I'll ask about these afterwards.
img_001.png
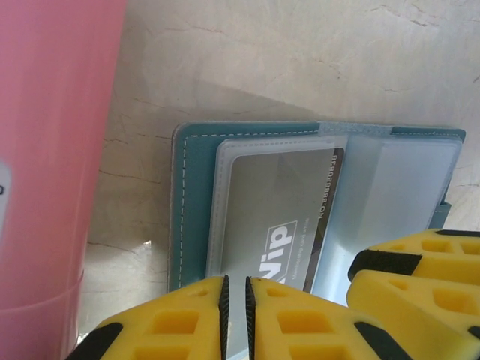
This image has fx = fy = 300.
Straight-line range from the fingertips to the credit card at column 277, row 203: 0.032 m.
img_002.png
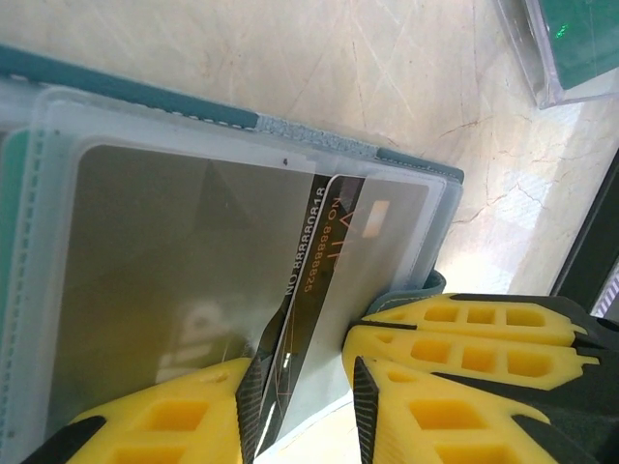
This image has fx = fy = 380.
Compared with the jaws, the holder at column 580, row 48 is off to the right.
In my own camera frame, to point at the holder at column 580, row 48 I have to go up.
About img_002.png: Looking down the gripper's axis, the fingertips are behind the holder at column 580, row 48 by 0.092 m.
